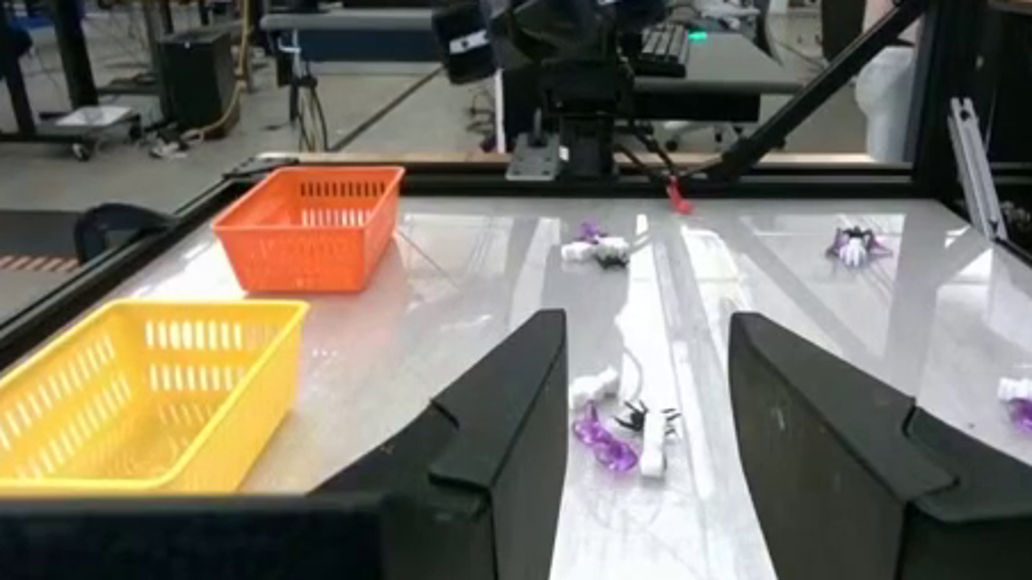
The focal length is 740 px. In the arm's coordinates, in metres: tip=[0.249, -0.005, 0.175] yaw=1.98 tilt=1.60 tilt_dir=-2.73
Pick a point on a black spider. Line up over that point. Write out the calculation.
Black spider: at (635, 421)
Spot straight below the gripper: below the image
Offset right in the image ≈ 0.018 m
Offset up in the image ≈ 0.237 m
Image right, in the arm's axes = (cos(yaw), sin(yaw)) = (cos(1.98), sin(1.98)) = (-0.398, 0.917)
Image up, in the arm's axes = (-sin(yaw), cos(yaw)) = (-0.917, -0.398)
Move = offset right × image right + offset up × image up = 0.018 × (-0.398, 0.917) + 0.237 × (-0.917, -0.398) = (-0.224, -0.078) m
Goal = tip + move = (0.249, -0.005) + (-0.224, -0.078) = (0.025, -0.083) m
Distance to move = √((-0.224)² + (-0.078)²) = 0.237 m
Lined up before the move (within 0.02 m)? 0.237 ≥ 0.02, so no
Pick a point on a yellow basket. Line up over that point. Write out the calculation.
Yellow basket: at (138, 412)
Spot straight below the gripper: below the image
Offset right in the image ≈ -0.252 m
Offset up in the image ≈ 0.246 m
Image right, in the arm's axes = (cos(yaw), sin(yaw)) = (cos(1.98), sin(1.98)) = (-0.398, 0.917)
Image up, in the arm's axes = (-sin(yaw), cos(yaw)) = (-0.917, -0.398)
Move = offset right × image right + offset up × image up = -0.252 × (-0.398, 0.917) + 0.246 × (-0.917, -0.398) = (-0.125, -0.329) m
Goal = tip + move = (0.249, -0.005) + (-0.125, -0.329) = (0.124, -0.334) m
Distance to move = √((-0.125)² + (-0.329)²) = 0.352 m
Lined up before the move (within 0.02 m)? 0.352 ≥ 0.02, so no
